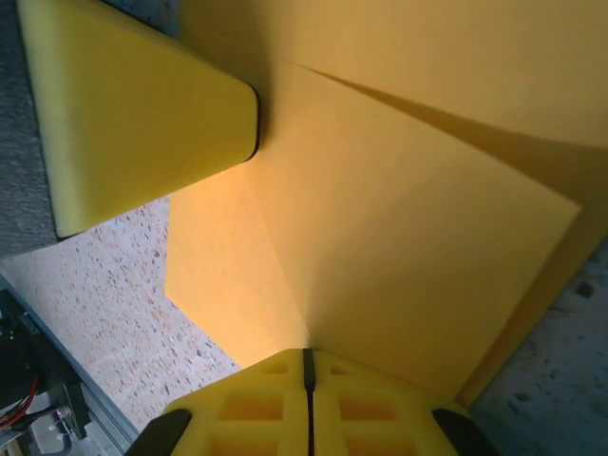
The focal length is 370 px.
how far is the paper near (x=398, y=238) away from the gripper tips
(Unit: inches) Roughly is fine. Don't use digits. Two inches.
